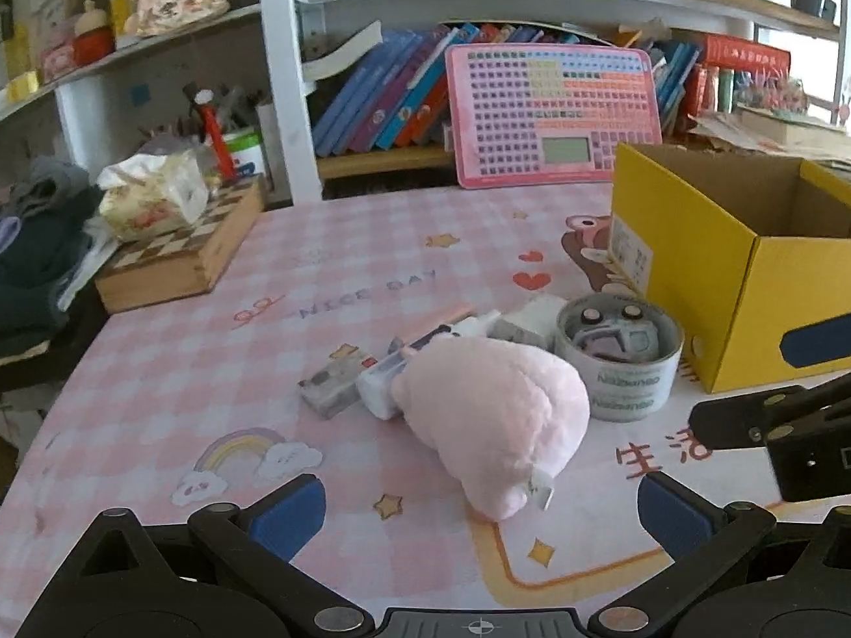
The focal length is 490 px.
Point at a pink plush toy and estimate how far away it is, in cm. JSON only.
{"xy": [495, 418], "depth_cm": 21.2}
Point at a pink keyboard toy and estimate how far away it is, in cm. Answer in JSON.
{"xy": [551, 112], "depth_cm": 61.9}
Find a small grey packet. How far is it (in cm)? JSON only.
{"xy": [329, 388], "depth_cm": 30.4}
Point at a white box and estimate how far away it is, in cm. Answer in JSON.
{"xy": [533, 321], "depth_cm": 33.5}
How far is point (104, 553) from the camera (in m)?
0.07
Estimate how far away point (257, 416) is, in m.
0.30
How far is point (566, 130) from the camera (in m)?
0.63
